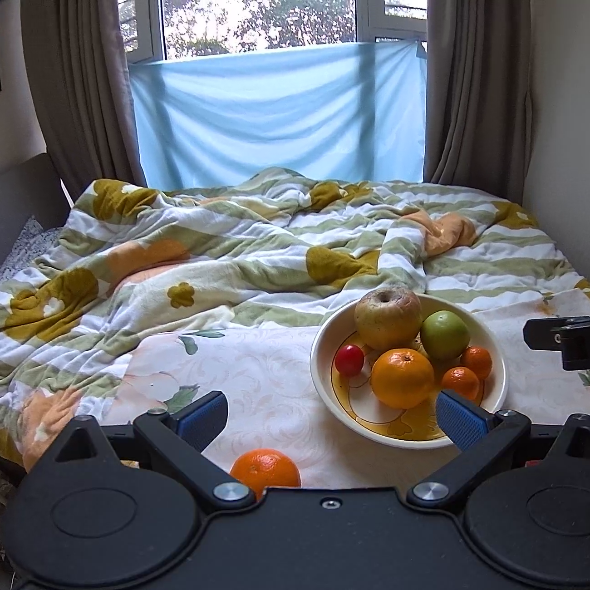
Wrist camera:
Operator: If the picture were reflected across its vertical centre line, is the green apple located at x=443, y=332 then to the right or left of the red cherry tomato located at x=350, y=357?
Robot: left
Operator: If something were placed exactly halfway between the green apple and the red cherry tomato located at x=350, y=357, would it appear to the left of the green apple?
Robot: yes
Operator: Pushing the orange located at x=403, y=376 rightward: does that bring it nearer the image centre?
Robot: no
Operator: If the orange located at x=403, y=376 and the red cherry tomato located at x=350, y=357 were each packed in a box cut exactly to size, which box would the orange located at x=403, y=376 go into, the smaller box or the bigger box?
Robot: the bigger box
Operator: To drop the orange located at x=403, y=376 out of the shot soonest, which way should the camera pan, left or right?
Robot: left
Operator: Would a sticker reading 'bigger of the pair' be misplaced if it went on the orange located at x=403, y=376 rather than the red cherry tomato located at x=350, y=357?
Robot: no
